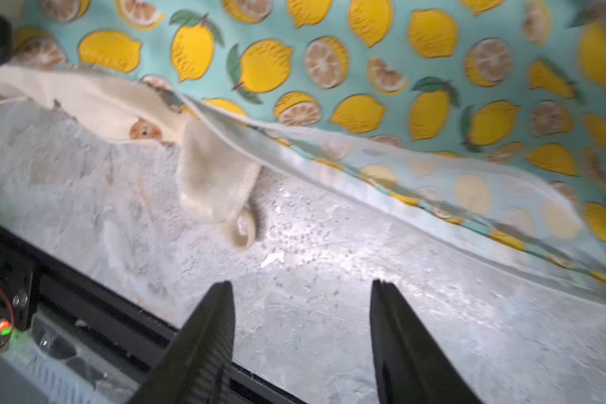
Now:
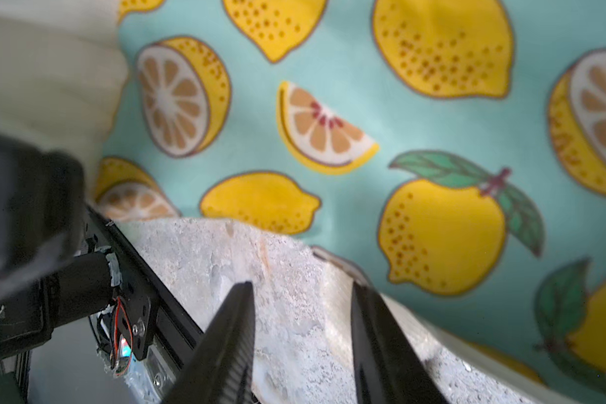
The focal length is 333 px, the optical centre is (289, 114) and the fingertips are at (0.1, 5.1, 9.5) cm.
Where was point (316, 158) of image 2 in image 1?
[137, 22]
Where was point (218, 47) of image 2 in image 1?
out of view
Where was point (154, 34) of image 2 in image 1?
out of view
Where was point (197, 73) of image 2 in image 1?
out of view
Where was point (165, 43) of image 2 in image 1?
out of view
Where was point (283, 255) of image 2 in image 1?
[156, 184]
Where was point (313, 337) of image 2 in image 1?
[184, 237]
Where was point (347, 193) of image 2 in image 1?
[154, 38]
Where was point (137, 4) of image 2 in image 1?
out of view
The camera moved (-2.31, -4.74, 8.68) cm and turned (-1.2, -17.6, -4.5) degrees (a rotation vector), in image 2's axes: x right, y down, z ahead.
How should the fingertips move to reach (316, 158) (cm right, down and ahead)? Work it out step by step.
Match in image 1: (137, 22)
Lens distortion: small, but non-square pixels can throw off triangulation
Depth by eye ≈ 7.6 cm
Right of the camera = (x - centre x) × depth / focal length = (316 - 289) × 7.6 / 333 = 0.6 cm
Down from the camera = (y - centre y) × depth / focal length = (158 - 114) × 7.6 / 333 = 1.0 cm
From the fingertips = (right, down, depth) - fingertips = (0.6, 1.0, 7.6) - (0.1, 5.1, 9.5) = (0.5, -4.1, -1.9) cm
Between the fingers? no
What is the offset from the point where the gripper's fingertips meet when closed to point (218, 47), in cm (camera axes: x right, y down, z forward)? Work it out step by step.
Match in image 1: out of view, so can't triangulate
Depth by eye ≈ 7.5 cm
Right of the camera = (x - centre x) × depth / focal length = (218 - 289) × 7.5 / 333 = -1.6 cm
Down from the camera = (y - centre y) × depth / focal length = (47 - 114) × 7.5 / 333 = -1.5 cm
From the fingertips = (right, down, depth) - fingertips = (-1.6, -1.5, 7.5) - (0.1, 5.1, 9.5) = (-1.7, -6.6, -2.0) cm
Between the fingers? no
